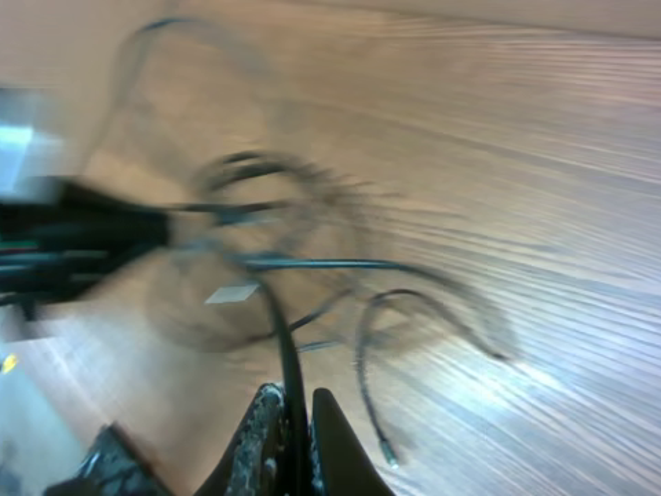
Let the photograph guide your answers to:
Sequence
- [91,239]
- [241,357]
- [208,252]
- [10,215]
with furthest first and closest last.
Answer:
[208,252], [241,357], [91,239], [10,215]

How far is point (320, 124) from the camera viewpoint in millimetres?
659

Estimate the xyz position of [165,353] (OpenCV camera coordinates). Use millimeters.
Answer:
(-247, 158, 656)

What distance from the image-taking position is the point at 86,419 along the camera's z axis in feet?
2.25

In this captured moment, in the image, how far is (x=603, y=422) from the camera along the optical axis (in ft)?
1.38

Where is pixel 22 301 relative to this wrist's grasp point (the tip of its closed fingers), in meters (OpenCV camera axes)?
(-0.170, -0.004, 0.149)

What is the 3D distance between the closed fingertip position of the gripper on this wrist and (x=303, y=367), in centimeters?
47.8

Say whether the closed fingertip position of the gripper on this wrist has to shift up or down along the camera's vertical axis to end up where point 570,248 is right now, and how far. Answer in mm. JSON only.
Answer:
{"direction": "up", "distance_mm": 34}

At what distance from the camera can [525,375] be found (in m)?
0.46

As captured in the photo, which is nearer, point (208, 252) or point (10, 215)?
point (10, 215)

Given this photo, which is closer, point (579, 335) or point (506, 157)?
point (579, 335)

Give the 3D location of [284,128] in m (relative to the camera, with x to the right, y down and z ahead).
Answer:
(-0.072, -0.183, 0.685)

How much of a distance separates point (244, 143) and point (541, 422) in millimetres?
551

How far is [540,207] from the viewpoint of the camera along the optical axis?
1.629 feet

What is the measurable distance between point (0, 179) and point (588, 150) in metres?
0.53

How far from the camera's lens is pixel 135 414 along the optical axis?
2.127 feet

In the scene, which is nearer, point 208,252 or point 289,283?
point 289,283

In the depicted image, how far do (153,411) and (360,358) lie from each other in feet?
1.07

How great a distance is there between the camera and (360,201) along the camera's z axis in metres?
0.59

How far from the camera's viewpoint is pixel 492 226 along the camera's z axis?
51.2cm

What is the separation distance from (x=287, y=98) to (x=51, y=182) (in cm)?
49.6

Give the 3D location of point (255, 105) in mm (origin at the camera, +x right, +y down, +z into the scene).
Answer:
(-124, -234, 726)

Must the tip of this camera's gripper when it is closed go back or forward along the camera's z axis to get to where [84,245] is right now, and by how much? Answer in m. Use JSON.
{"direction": "forward", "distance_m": 0.159}

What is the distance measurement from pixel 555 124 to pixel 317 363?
0.39 m

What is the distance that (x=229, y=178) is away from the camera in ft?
2.31

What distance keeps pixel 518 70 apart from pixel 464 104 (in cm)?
7.1

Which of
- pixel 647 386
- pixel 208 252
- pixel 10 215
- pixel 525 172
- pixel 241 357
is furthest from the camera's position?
pixel 208 252
